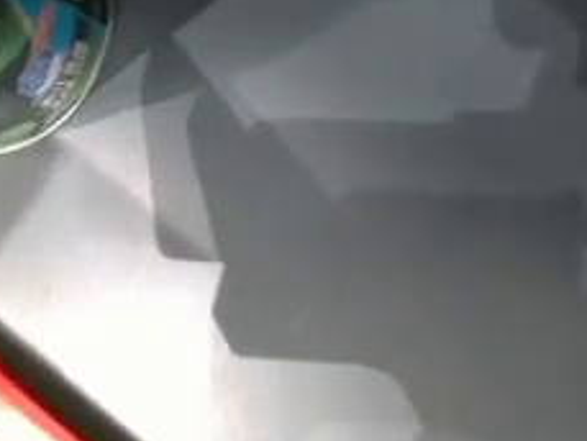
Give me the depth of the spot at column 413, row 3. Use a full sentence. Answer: The depth of the spot at column 413, row 3 is 21.6 cm.
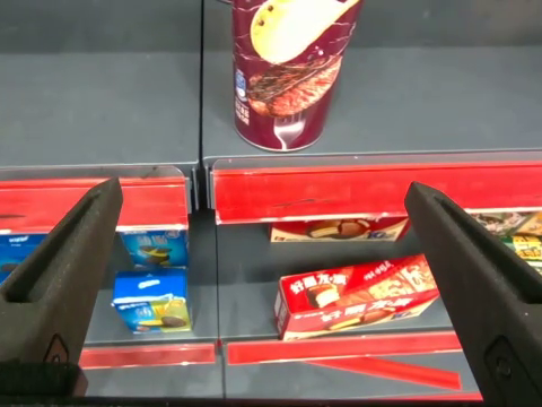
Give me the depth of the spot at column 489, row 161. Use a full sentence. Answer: The depth of the spot at column 489, row 161 is 29.5 cm.
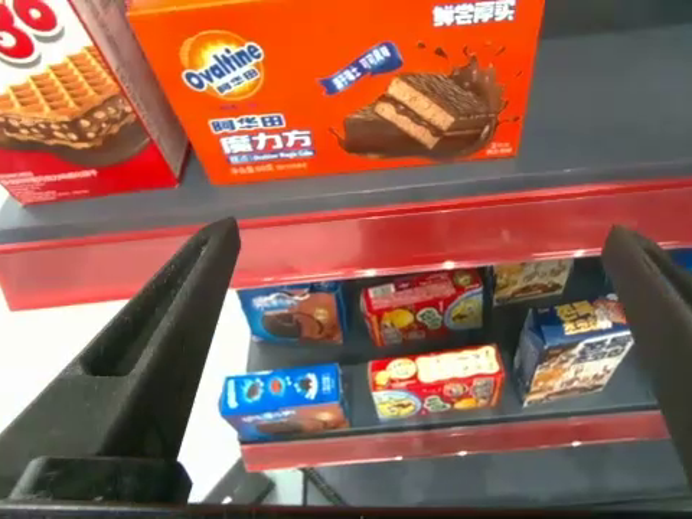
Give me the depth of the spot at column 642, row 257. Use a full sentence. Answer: The depth of the spot at column 642, row 257 is 10.0 cm.
